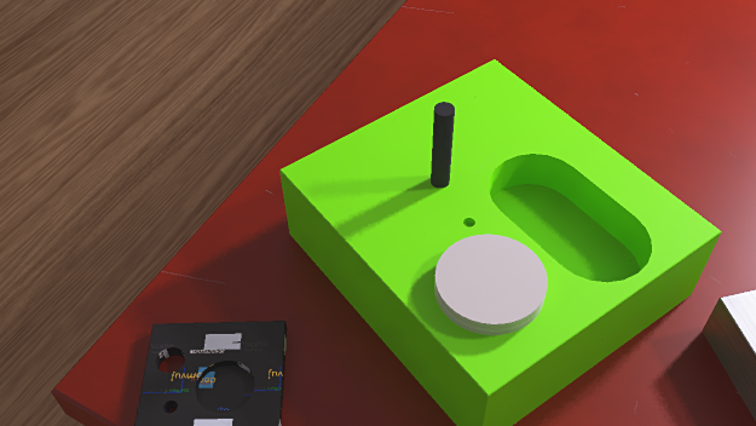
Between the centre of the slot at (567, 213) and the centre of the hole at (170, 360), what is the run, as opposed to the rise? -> About 21.9 centimetres.
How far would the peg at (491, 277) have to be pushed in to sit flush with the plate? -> About 0.9 centimetres.
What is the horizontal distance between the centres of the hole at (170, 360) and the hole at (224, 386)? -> About 3.5 centimetres.
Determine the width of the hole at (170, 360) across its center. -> About 1.6 centimetres.
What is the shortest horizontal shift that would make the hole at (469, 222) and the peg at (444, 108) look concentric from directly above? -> About 3.3 centimetres.
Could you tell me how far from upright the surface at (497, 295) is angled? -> About 90°.
